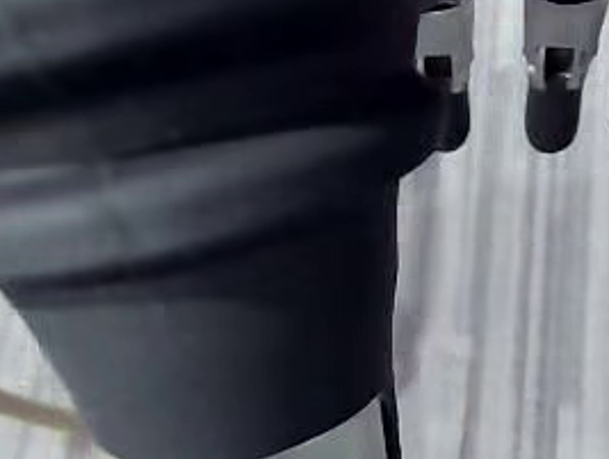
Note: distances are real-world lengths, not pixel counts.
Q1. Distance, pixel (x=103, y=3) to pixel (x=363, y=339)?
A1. Estimated: 31 mm.

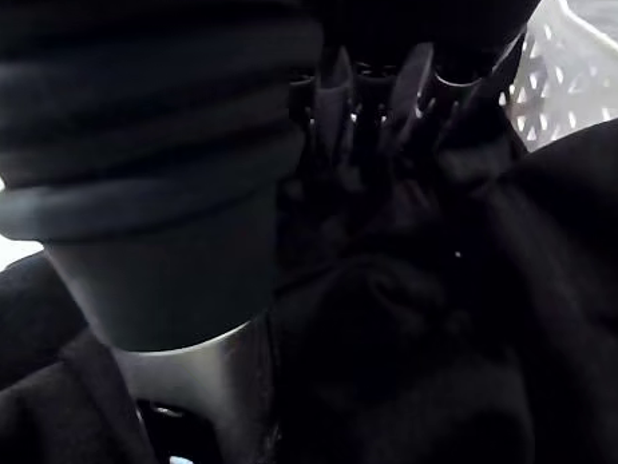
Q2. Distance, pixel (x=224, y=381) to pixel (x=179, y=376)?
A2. Estimated: 7 mm.

